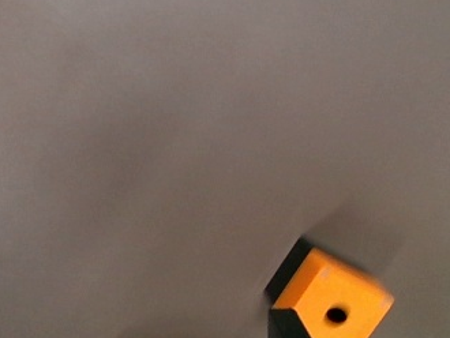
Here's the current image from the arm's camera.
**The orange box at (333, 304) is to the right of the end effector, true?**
yep

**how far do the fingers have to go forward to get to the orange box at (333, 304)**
0.285 meters forward.

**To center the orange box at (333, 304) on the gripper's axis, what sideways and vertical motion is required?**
0.177 meters right; 0.132 meters down.

